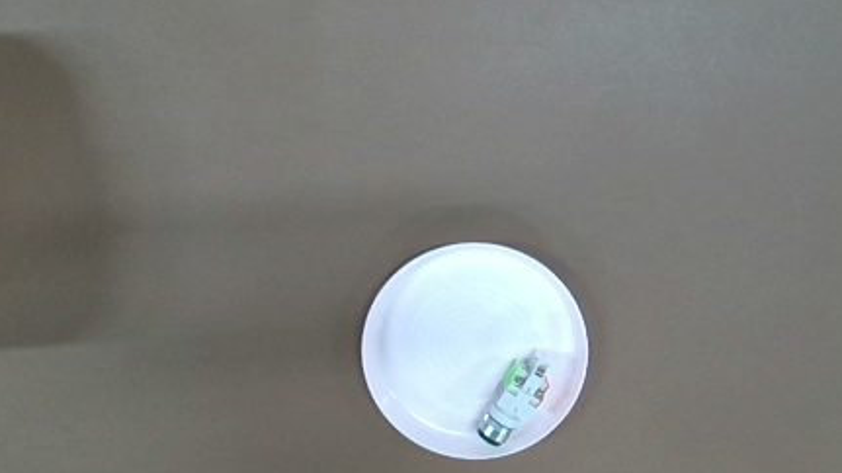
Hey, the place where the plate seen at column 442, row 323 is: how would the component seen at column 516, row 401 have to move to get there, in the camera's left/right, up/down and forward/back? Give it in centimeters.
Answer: 6.0 cm left, 6.1 cm up, 1.7 cm forward
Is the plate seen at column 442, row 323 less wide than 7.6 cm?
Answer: No
